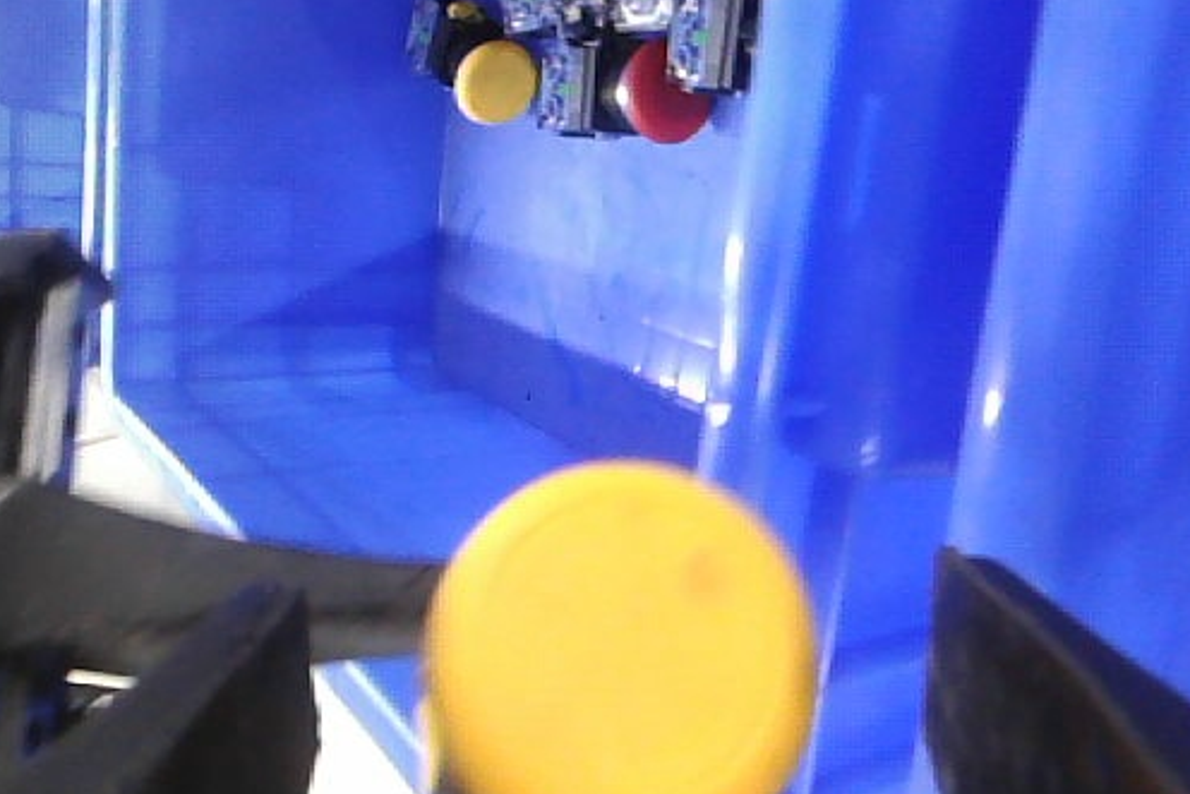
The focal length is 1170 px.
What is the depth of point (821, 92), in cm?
16.5
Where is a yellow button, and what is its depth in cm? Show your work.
Pixel: (620, 636)
Edges: (428, 665), (814, 665)
Apparent span = 814 - 428 = 386 px
Physical span: about 3.4 cm
Distance = focal length * physical span / apparent span = 1170 * 3.4 / 386 = 10.3 cm
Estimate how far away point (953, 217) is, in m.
0.174
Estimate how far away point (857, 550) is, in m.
0.199
